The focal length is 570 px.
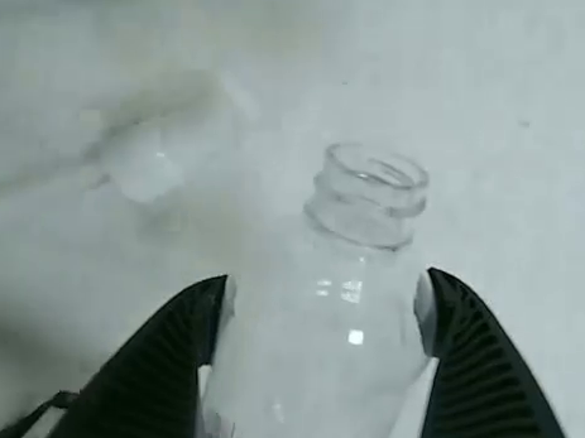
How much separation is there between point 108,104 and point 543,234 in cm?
15.0

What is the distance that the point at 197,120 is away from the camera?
0.622 ft

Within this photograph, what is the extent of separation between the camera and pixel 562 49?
6.30 inches

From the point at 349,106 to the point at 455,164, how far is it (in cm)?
3.9

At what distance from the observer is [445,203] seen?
0.613ft

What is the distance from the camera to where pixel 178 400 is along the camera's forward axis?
9.5 cm

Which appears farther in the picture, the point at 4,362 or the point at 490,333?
the point at 4,362

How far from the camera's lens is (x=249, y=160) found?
7.59 inches

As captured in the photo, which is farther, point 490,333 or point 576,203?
point 576,203

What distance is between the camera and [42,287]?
0.232 metres

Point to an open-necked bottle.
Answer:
(354, 346)

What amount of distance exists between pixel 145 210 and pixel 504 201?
12.5 cm

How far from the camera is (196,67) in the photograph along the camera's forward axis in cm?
18.2

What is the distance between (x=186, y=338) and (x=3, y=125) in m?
0.132

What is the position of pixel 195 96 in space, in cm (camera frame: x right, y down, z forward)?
(-3.1, -3.9, 18.6)

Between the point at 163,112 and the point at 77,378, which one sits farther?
the point at 77,378

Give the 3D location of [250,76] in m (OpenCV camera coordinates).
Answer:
(-0.013, -0.044, 0.180)

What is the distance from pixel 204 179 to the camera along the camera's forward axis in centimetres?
19.9
